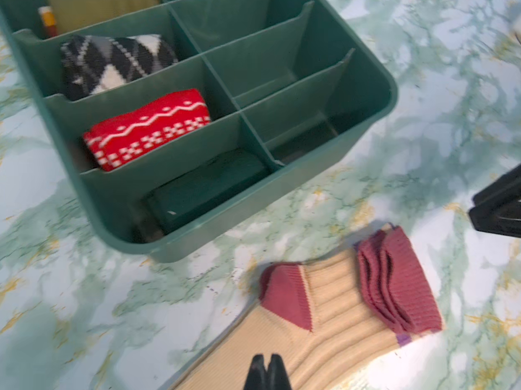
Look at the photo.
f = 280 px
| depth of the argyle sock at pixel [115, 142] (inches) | 7.9 |
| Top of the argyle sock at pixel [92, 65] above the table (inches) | 3.0 |
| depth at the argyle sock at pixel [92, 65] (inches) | 8.2 |
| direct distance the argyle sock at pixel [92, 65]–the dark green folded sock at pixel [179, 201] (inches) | 4.7 |
